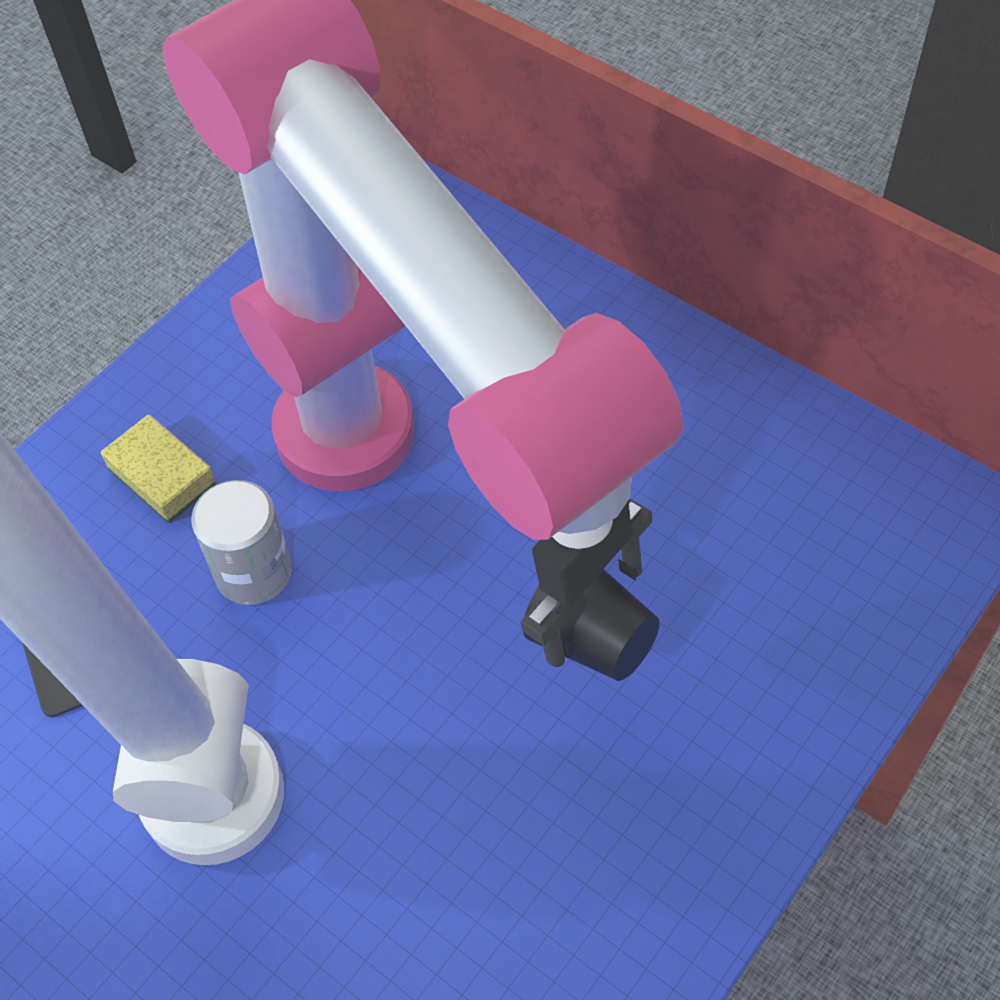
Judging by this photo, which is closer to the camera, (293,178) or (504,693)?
(293,178)

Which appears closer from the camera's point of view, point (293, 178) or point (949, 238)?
point (293, 178)

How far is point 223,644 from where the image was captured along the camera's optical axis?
1340 mm

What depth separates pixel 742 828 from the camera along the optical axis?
4.031 feet

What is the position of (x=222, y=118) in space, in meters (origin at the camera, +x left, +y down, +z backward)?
(0.196, -0.269, -1.017)

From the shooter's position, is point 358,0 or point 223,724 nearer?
point 223,724

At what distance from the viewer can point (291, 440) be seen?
4.648 ft

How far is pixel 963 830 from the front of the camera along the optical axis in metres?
2.140

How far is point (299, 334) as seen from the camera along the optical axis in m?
1.237

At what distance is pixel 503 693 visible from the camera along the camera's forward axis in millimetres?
1303

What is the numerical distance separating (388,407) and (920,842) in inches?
46.33

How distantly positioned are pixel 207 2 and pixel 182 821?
2477mm

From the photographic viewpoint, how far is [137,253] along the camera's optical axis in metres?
2.807

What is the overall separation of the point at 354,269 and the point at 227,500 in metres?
0.239

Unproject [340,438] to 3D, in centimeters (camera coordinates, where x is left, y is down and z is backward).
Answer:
(15.4, -6.0, -139.6)

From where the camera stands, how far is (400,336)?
1526 mm

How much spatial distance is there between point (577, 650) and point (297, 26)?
1.709 feet

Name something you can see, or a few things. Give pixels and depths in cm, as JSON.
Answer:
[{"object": "can", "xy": [242, 542], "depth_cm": 127.0}, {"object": "sponge", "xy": [158, 468], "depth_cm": 140.7}]
